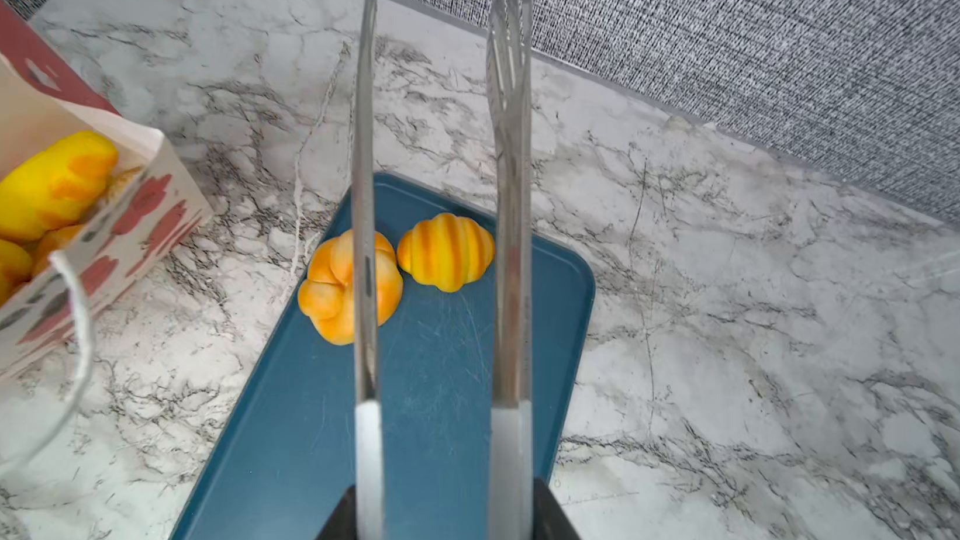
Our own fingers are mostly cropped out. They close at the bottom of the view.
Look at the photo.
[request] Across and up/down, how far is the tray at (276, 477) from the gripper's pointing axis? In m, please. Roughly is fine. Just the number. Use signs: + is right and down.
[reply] (-0.14, 0.19)
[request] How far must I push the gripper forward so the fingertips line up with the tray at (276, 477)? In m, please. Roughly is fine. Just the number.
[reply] 0.16
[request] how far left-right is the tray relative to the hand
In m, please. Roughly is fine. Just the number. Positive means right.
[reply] -0.14
